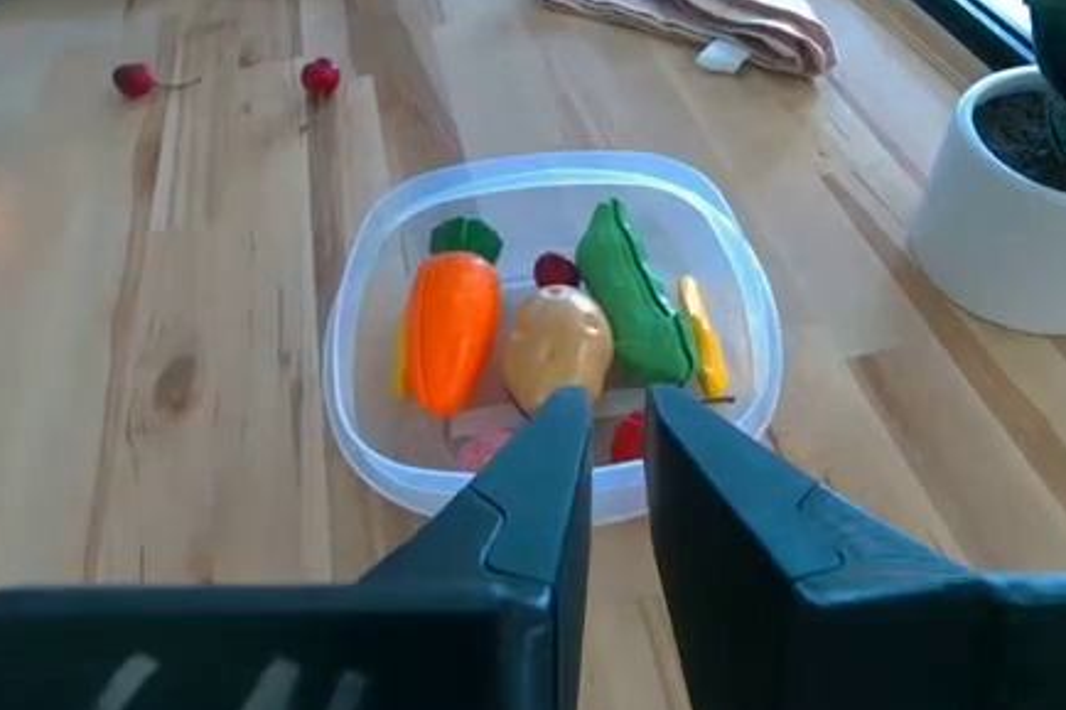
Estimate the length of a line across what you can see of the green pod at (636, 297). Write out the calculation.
True size ~ 2.6 cm
Edge pixels: (605, 311), (661, 286)
Size in the image = sqrt((661 - 605)**2 + (311 - 286)**2) = 61 px
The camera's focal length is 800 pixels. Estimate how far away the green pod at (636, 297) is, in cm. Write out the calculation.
Depth = focal length * true size / size in the image = 800 * 2.6 / 61 = 34.1 cm
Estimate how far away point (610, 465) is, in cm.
32.3
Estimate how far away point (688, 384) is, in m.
0.339
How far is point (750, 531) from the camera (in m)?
0.066
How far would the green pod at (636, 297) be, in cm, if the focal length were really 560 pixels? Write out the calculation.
Depth = focal length * true size / size in the image = 560 * 2.6 / 61 = 23.9 cm
